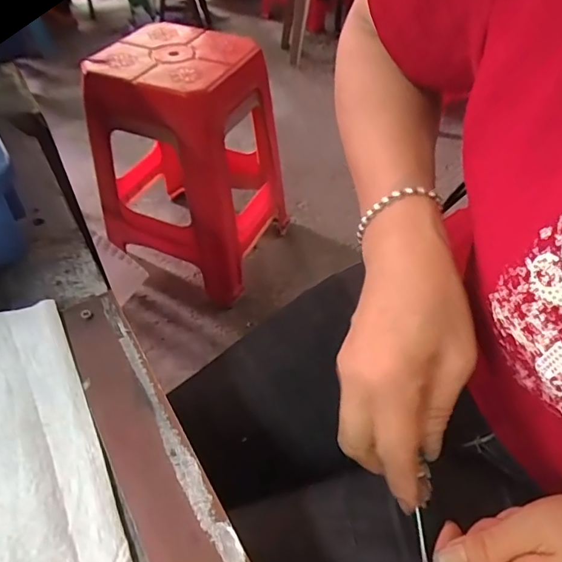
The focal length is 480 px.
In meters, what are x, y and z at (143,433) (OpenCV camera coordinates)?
(-0.072, 0.080, 0.247)

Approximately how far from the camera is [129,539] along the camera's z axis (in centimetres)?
21.1

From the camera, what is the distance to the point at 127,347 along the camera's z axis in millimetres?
283

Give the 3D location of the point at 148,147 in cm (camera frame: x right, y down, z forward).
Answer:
(-36.0, -36.0, 130.6)

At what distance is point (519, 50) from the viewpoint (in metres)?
0.215

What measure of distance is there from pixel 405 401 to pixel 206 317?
0.952 meters

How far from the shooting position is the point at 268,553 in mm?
283

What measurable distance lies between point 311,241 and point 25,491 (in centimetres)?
116.4

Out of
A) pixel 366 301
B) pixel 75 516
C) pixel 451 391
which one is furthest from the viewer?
pixel 366 301

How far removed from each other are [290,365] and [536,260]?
0.212m

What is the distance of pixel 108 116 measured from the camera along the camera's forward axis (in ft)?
3.418

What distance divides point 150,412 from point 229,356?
0.574 ft

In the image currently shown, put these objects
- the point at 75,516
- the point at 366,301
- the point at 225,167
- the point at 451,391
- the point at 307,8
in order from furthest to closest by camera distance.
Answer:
the point at 307,8, the point at 225,167, the point at 366,301, the point at 451,391, the point at 75,516

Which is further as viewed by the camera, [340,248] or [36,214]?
[340,248]

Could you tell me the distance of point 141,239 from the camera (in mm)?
1175

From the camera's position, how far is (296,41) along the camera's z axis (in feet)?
6.683

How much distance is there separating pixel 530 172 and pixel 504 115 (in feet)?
0.099

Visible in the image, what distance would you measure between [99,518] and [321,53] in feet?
7.907

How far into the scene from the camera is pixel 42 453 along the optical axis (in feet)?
0.784

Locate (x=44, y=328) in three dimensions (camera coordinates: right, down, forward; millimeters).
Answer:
(-142, 29, 286)

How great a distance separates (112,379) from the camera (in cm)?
26.9

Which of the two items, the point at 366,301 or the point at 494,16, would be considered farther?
the point at 366,301

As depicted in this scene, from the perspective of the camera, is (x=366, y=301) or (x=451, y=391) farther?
(x=366, y=301)
